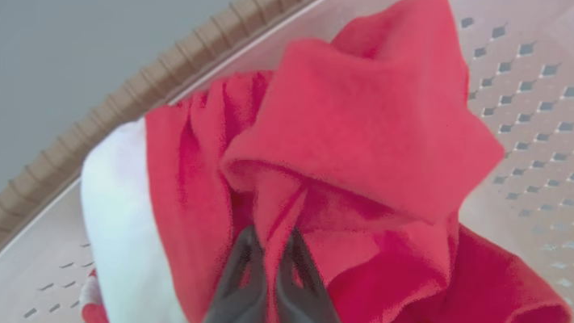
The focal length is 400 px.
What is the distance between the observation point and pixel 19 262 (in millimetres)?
130

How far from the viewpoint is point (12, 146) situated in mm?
250

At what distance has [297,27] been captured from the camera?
12.4 cm

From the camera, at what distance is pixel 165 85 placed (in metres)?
0.115

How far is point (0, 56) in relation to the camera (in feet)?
0.850

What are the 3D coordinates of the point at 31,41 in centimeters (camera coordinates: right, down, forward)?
(-16.9, -7.9, 26.1)

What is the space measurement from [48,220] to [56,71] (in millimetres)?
171

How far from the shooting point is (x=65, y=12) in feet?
0.867

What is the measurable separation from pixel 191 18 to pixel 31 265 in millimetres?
186

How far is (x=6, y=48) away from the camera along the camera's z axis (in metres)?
0.260

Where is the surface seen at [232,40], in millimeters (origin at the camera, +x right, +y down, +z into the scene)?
(-16, -35, 117)

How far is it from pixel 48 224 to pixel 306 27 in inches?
4.10

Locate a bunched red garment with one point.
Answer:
(358,144)

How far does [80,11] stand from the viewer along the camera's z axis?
265mm

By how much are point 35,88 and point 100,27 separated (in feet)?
0.191
